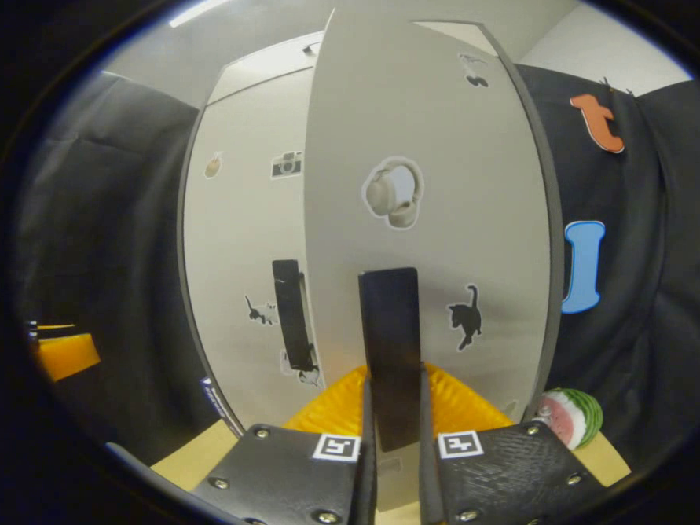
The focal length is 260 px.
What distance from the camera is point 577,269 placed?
34.9 centimetres

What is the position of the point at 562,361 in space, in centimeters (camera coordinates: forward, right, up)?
(37.4, 46.6, -26.2)

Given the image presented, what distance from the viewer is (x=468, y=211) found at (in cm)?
15.1

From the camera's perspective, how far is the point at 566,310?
1.198 ft

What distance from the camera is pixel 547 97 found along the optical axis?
33.4cm

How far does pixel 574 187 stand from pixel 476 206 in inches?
17.02

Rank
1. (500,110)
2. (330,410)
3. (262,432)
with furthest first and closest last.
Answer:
(500,110) > (330,410) > (262,432)

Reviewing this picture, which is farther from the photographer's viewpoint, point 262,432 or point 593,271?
point 593,271

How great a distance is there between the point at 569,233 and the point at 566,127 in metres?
0.29

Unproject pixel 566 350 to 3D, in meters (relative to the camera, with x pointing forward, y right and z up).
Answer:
(0.369, 0.465, -0.228)

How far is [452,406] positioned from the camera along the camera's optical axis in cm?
8.3

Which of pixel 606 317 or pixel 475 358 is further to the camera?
pixel 606 317

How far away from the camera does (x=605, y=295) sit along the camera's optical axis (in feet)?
1.05

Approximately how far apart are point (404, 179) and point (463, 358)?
0.14 metres

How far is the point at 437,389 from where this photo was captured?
0.10 metres

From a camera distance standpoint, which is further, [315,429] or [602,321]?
[602,321]

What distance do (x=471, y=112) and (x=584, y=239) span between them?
43.2cm

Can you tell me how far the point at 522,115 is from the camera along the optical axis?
13.9 centimetres

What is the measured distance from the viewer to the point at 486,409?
0.07 m

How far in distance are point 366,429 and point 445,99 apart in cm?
22.6

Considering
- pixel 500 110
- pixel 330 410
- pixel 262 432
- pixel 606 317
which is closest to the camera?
pixel 262 432

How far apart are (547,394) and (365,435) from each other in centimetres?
50.3

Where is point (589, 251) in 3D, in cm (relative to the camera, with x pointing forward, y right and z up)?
(33.5, 47.4, 2.6)
